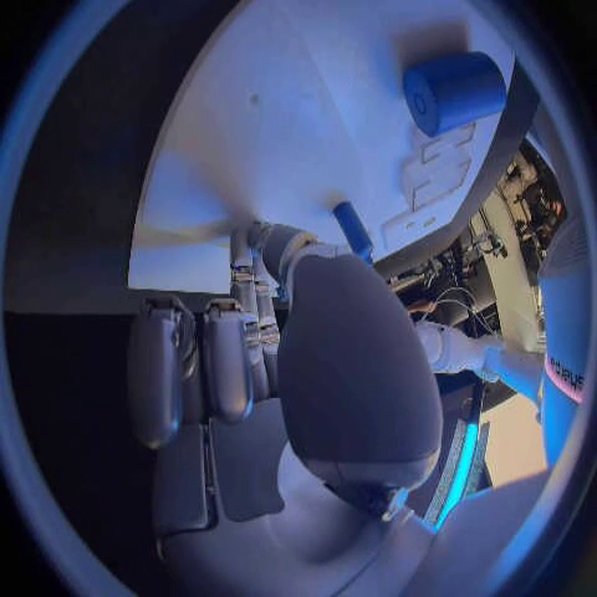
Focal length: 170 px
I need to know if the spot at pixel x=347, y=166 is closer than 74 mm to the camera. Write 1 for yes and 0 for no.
0

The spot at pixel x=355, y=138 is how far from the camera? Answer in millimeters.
85 mm.

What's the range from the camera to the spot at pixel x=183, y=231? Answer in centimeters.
10.9 cm.

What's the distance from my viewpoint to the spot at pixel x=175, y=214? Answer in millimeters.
91 mm.

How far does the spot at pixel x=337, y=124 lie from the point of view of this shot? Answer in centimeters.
7.6 cm.

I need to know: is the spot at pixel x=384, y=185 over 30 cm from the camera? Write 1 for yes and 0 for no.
0

